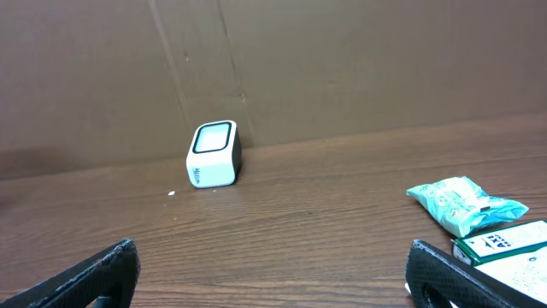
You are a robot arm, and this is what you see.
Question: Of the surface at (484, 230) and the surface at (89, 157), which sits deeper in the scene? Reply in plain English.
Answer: The surface at (89, 157) is further.

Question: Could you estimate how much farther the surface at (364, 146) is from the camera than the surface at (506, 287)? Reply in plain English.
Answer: 19.2 inches more distance.

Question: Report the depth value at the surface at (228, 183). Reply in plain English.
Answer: Depth: 20.3 inches.

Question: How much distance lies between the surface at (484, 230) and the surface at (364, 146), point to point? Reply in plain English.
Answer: approx 10.9 inches

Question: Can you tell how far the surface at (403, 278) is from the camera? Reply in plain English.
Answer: Around 11.0 inches.

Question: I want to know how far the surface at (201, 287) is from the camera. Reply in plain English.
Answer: Its depth is about 12.6 inches.

